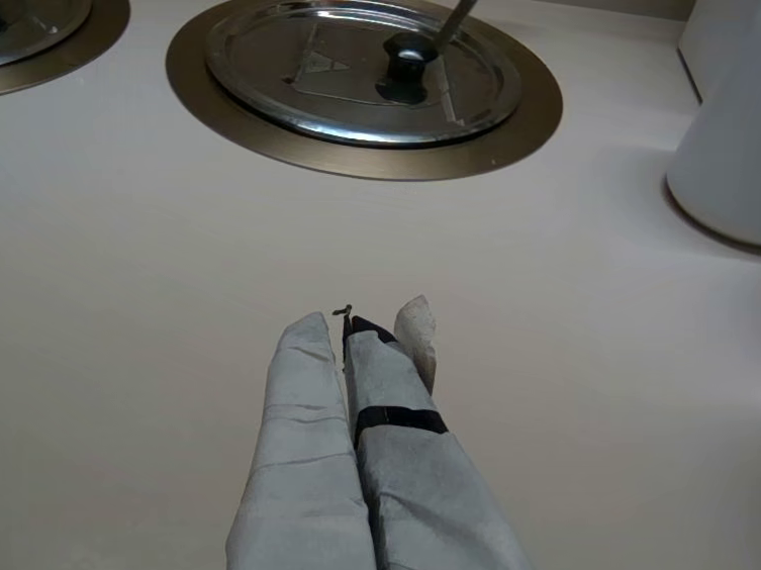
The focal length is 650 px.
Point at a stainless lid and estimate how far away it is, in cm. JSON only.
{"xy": [302, 54], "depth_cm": 46.0}
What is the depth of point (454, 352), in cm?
30.6
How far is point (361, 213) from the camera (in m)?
0.366
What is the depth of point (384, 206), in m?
0.372
